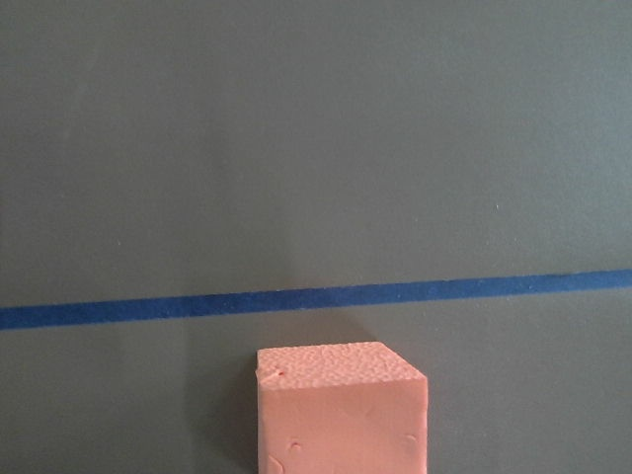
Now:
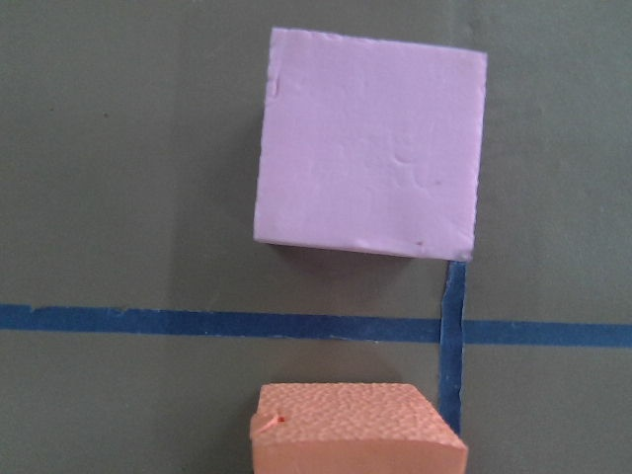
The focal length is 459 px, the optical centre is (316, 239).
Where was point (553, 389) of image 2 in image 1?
[20, 370]
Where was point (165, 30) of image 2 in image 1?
out of view
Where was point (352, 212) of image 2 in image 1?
out of view
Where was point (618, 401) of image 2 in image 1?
[91, 375]
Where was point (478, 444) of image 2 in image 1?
out of view
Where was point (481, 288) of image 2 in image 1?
out of view
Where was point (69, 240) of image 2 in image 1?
out of view
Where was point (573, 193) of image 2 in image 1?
[29, 181]
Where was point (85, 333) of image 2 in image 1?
out of view
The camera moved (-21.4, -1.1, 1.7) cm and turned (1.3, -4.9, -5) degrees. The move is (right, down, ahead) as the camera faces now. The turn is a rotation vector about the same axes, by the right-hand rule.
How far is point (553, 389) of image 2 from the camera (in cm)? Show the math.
Same point in image 1: (20, 370)
Lens distortion: small
Corrected for the turn = (20, 370) rotated by (-1.3, 4.9, 5) degrees = (61, 351)
Disparity in x = 61 − 553 = -492 px
Pixels from centre = 61 − 316 = -255 px
Depth = (focal length × move right − pixels from centre × move ahead) ÷ disparity = (459 × (-21.4) − (-255) × 1.7) ÷ (-492) = (-9822.6 − (-433.5)) ÷ (-492) = -9389.1 ÷ (-492) = 19.1 cm
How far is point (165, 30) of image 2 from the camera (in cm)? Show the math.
Same point in image 1: out of view, so can't triangulate
Estimated depth ≈ 18.3 cm
